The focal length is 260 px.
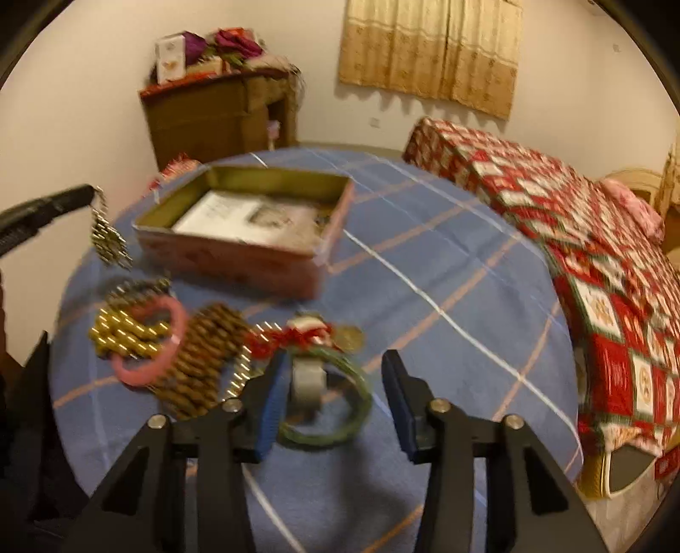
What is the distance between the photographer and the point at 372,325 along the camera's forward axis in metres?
0.20

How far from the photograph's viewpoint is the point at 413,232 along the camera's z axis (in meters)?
0.28

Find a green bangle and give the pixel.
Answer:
(340, 430)

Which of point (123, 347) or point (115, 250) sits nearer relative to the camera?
point (123, 347)

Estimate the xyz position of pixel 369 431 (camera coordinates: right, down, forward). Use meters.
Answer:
(0.022, 0.085, 0.139)

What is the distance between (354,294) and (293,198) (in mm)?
170

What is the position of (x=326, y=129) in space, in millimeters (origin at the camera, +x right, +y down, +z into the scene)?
(-47, -1441, 2017)

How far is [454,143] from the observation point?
73.7 centimetres

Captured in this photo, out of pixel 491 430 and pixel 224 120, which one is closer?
pixel 491 430

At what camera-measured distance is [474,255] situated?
258 mm

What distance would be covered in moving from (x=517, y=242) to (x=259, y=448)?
34.8 cm

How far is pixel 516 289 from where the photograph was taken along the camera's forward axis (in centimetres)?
22.0

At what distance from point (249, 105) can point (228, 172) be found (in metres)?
0.99

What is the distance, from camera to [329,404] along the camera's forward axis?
0.15 meters

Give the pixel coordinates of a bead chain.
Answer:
(108, 238)

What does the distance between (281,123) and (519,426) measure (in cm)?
211.6

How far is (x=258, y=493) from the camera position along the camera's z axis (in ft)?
0.35

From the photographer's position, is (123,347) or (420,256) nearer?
(123,347)

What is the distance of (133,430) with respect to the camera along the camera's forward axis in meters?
0.12
